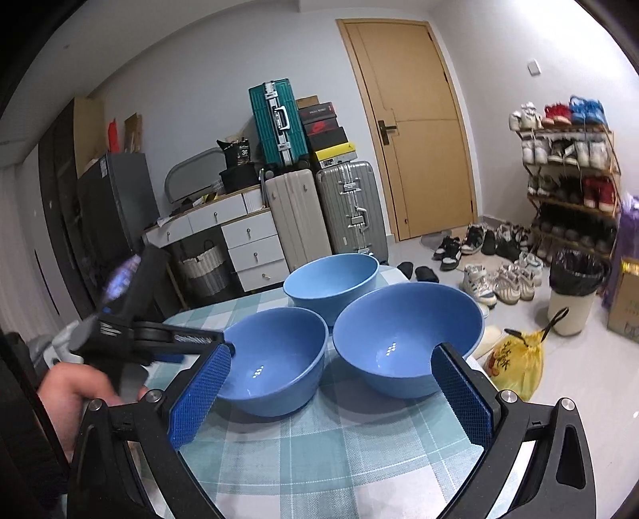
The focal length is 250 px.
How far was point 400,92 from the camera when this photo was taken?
62.65 inches

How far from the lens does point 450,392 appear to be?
85mm

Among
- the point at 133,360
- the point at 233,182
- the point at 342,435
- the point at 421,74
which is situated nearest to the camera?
the point at 133,360

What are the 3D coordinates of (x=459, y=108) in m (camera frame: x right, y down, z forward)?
(1.205, -1.566, 1.651)

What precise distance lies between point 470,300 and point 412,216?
193.3 centimetres

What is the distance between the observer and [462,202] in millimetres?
2020

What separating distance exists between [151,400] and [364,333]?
274mm

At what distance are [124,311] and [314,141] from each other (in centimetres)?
155.1

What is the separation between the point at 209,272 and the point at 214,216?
1.288ft

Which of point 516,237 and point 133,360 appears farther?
point 516,237

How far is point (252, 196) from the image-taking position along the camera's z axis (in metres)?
1.42

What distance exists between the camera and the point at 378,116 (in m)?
1.67

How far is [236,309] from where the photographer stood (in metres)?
0.58

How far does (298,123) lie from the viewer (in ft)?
4.25

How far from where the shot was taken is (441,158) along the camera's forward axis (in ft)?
6.07

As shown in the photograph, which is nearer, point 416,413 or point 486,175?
point 416,413

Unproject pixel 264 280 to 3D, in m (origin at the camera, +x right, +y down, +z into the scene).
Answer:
(-0.440, 0.029, 1.604)
